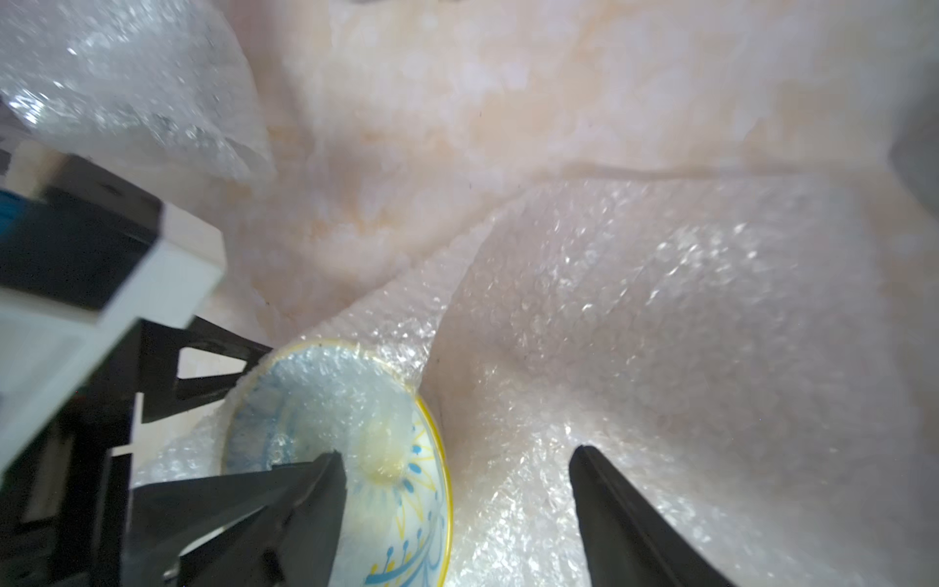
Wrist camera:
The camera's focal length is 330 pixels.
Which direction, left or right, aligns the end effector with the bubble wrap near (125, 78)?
Left.
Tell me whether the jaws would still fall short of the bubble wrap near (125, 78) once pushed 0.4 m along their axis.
Nope.
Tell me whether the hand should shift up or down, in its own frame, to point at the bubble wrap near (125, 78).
Up.
